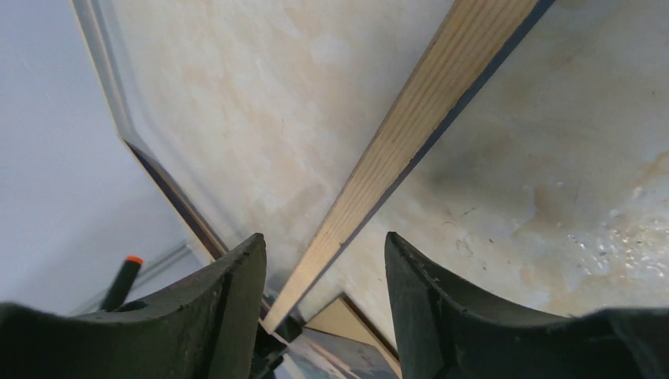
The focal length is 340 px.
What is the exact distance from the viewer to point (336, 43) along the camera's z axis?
14.6cm

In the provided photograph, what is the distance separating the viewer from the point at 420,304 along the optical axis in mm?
92

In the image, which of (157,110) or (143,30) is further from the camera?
(157,110)

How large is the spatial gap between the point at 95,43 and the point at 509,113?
0.467m

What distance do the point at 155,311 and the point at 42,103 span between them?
0.478m

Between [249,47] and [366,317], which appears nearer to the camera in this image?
[249,47]

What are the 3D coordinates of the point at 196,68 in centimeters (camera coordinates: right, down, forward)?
(-10.7, -9.6, 26.3)

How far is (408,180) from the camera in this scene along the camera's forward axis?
15.9 centimetres

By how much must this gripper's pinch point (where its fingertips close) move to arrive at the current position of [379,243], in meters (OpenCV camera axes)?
(0.031, 0.011, 0.057)

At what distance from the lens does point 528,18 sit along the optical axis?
0.090 meters

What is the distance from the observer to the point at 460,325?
64mm

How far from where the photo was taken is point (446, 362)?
71mm

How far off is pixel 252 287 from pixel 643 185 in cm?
12.1

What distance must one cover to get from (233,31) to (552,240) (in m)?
0.193

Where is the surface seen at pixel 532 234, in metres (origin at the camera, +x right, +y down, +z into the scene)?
(0.073, 0.016, 0.125)

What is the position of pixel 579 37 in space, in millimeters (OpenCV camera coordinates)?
(62, -39, 85)

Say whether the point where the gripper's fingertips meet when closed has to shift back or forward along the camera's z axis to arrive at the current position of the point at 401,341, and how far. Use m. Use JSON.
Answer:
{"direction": "back", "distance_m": 0.034}

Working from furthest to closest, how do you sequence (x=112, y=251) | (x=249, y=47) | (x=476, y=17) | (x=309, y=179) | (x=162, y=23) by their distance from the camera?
(x=112, y=251) → (x=162, y=23) → (x=309, y=179) → (x=249, y=47) → (x=476, y=17)

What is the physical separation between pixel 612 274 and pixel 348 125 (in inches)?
4.68

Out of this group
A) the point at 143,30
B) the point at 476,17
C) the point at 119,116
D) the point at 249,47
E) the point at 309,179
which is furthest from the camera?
the point at 119,116

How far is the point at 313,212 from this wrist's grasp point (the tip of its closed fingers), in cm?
10.0

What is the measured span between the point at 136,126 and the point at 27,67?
161mm

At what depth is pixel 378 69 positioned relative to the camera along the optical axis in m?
0.137

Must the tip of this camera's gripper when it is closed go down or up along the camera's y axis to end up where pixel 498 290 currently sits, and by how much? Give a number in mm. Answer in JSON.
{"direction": "down", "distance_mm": 24}

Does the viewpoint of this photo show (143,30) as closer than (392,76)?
No

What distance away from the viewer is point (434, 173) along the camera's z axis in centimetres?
14.4

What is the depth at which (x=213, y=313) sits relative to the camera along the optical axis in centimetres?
7.9
